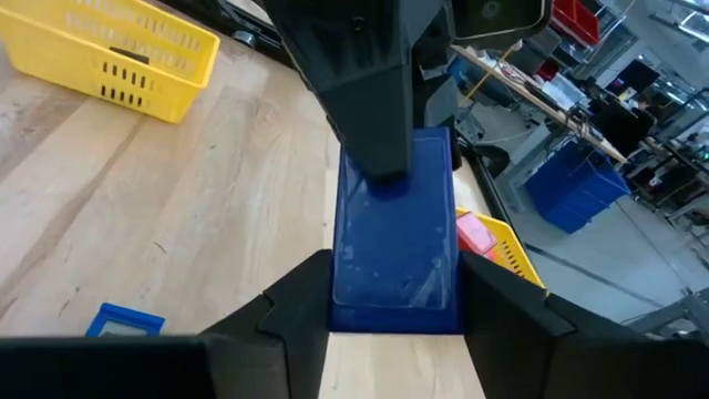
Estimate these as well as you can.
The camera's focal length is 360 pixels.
The spot at pixel [70, 311] from the spot at pixel [30, 40], distance (centimetres)? Don't use digits.
Twenty-one centimetres.

Depth to the spot at pixel [30, 40], please. In centimetres, please. Don't use digits.
Twenty-seven centimetres.

The spot at pixel [552, 58] from the spot at pixel [357, 329], distance (centimetres)? Don't use digits.
Three hundred eighty-nine centimetres.

Which is at a greater distance from the camera, the spot at pixel [658, 182] or the spot at pixel [357, 329]?
The spot at pixel [658, 182].

Depth-wise, how much farther is the spot at pixel [552, 58] than the spot at pixel [237, 17] (centimetres)? Don't use digits.
Two hundred seventy-five centimetres.

What's the distance to the spot at pixel [363, 177] from the camera position (centimetres)? Don't use digits.
Ten centimetres.

